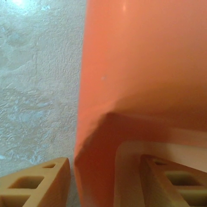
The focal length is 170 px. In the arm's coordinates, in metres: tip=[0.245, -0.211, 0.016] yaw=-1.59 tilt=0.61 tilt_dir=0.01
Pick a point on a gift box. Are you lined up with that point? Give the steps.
Gift box: pixel (127, 173)
Spot straight below the gripper: (103, 163)
Gap right in the image ≈ 0.014 m
Gap up in the image ≈ -0.006 m
Image right, in the arm's axes = (cos(yaw), sin(yaw)) = (cos(-1.59), sin(-1.59)) = (-0.019, -1.000)
Image up, in the arm's axes = (-sin(yaw), cos(yaw)) = (1.000, -0.019)
Move = gap right × image right + gap up × image up = 0.014 × (-0.019, -1.000) + (-0.006) × (1.000, -0.019) = (-0.006, -0.014) m
New position = tip + move = (0.245, -0.211) + (-0.006, -0.014) = (0.239, -0.225) m
Distance to move = √((-0.006)² + (-0.014)²) = 0.015 m
Lined up (within 0.02 m)? 0.015 < 0.02, so yes
